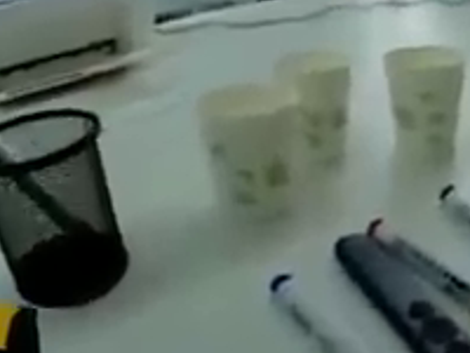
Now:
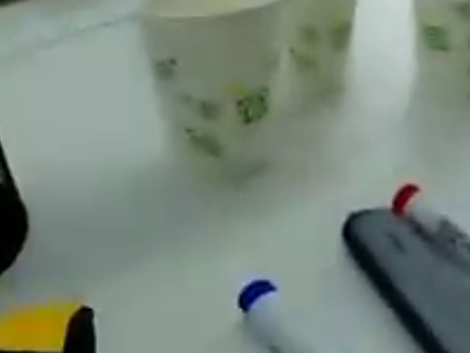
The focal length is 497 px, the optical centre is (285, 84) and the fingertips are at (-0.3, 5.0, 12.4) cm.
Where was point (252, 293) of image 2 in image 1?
[277, 282]
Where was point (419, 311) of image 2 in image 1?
[383, 293]
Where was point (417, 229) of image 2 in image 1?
[380, 245]
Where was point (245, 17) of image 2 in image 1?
[268, 116]
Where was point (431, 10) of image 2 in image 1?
[400, 99]
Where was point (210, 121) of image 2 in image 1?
[247, 184]
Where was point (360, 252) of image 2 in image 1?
[347, 261]
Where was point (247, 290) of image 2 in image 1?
[275, 280]
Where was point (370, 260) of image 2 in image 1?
[353, 265]
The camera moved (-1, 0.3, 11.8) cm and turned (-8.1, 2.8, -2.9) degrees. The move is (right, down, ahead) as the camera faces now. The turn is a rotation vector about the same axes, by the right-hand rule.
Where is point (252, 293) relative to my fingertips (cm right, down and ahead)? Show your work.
In image 1: (277, 282)
Lens distortion: large, but it has little effect on this depth
With the camera's turn undone = (277, 282) rotated by (8.1, -2.8, 2.9) degrees = (246, 204)
Shift in y = 204 − 293 = -89 px
Pixels from centre = 204 − 84 = 120 px
Depth = (focal length × move down − pixels from centre × move ahead) ÷ shift = (497 × 0.3 − 120 × 11.8) ÷ (-89) = (149.1 − 1416) ÷ (-89) = -1266.9 ÷ (-89) = 14.2 cm
Right of the camera ≈ -1.0 cm
Down from the camera ≈ 6.4 cm
From the fingertips = (right, down, depth) − fingertips = (-1.0, 6.4, 14.2) − (-0.3, 5.0, 12.4) = (-0.7, 1.4, 1.8) cm
Is that point where the fingertips would close? no
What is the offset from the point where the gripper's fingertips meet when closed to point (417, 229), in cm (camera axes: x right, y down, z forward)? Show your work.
In image 1: (380, 245)
Lens distortion: large, but it has little effect on this depth
With the camera's turn undone = (380, 245) rotated by (8.1, -2.8, 2.9) degrees = (346, 173)
Shift in x = 346 − 417 = -71 px
Pixels from centre = 346 − 285 = 61 px
Depth = (focal length × move right − pixels from centre × move ahead) ÷ shift = (497 × (-1) − 61 × 11.8) ÷ (-71) = (-497 − 719.8) ÷ (-71) = -1216.8 ÷ (-71) = 17.1 cm
Right of the camera ≈ 4.8 cm
Down from the camera ≈ 5.3 cm
From the fingertips = (right, down, depth) − fingertips = (4.8, 5.3, 17.1) − (-0.3, 5.0, 12.4) = (5.1, 0.3, 4.7) cm
Is that point where the fingertips would close? no
